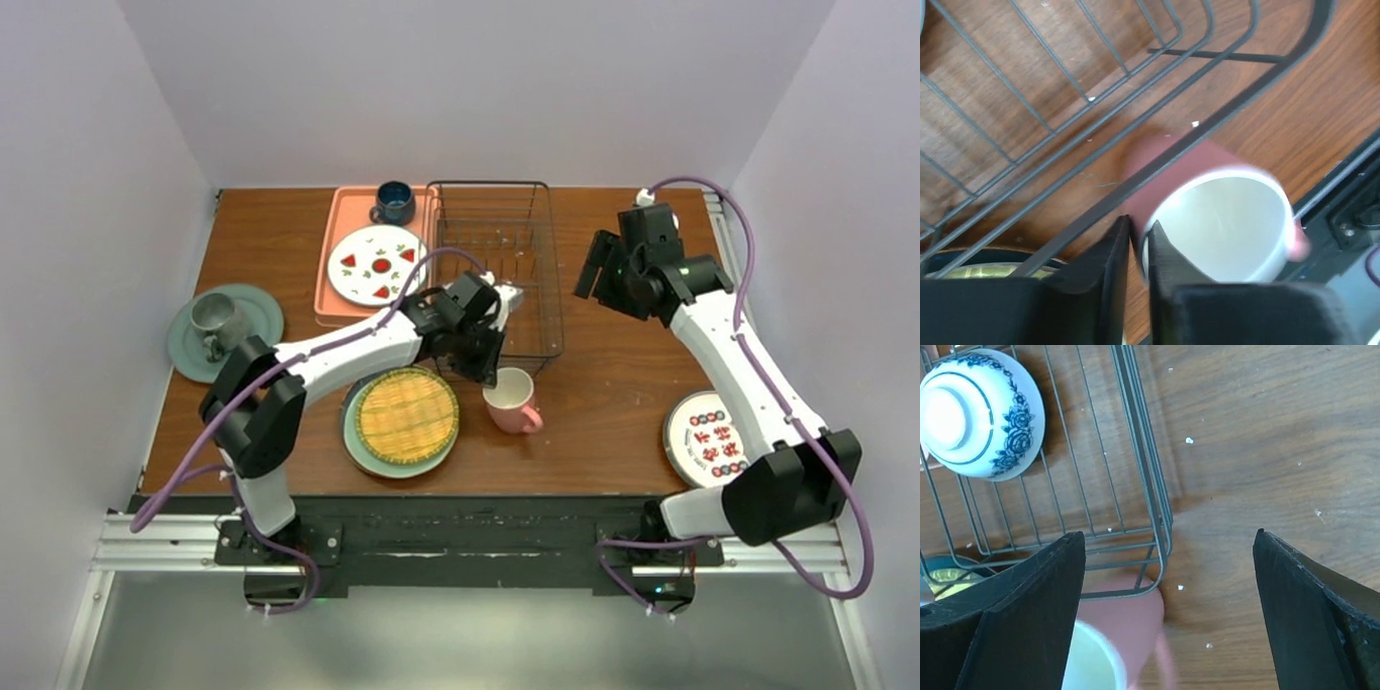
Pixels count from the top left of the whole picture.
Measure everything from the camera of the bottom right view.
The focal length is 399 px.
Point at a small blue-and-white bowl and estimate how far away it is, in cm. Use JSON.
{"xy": [981, 412], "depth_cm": 31.1}
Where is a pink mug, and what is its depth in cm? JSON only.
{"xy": [1111, 660], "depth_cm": 29.1}
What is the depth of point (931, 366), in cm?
38.7
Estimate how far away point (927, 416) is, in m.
0.32
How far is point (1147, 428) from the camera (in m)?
0.34
